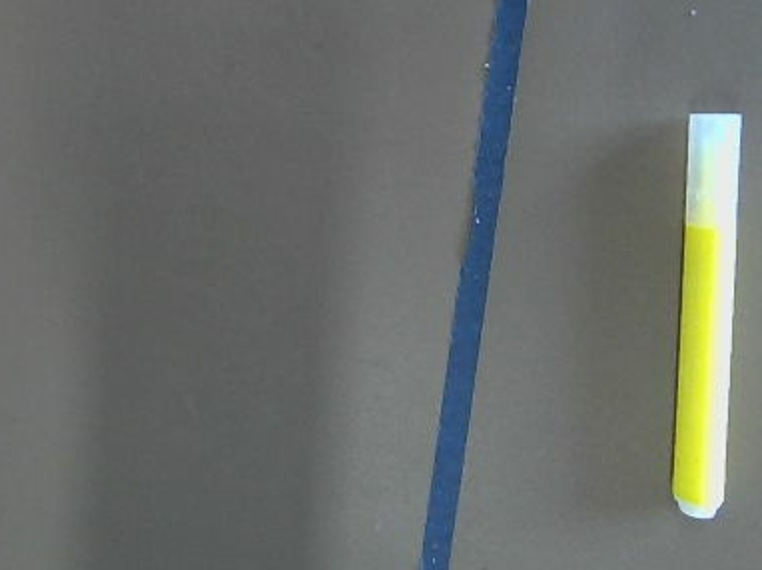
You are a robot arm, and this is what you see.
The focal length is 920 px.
Report the longest visible dimension of the yellow pen.

approximately 131 mm

How much is the width of the yellow pen?

approximately 15 mm

